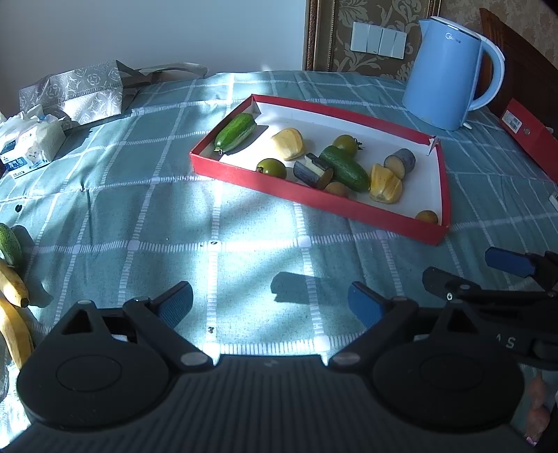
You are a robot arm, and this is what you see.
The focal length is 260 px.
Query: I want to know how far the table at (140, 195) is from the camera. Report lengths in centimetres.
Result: 29.7 centimetres
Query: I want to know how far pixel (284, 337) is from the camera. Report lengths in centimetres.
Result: 20.1 centimetres
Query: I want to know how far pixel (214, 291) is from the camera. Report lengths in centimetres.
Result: 22.7 centimetres
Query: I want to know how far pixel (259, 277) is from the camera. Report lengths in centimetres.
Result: 23.7 centimetres
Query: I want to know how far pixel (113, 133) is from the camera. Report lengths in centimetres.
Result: 39.8 centimetres
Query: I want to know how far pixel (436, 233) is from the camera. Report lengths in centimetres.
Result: 23.8 centimetres
